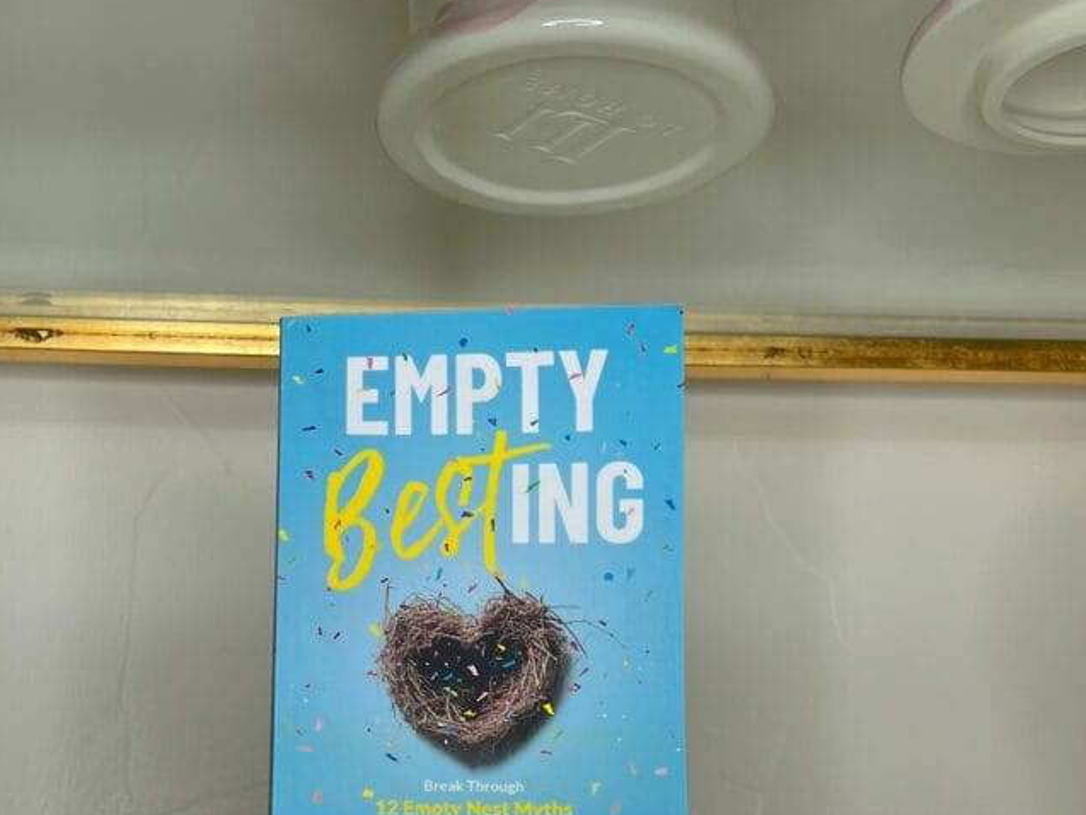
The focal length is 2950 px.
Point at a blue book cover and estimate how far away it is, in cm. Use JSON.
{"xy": [479, 616], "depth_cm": 97.3}
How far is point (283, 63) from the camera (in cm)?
104.1
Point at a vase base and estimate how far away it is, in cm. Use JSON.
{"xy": [575, 113], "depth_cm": 100.0}
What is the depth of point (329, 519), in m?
0.98
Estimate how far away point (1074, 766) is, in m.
1.14
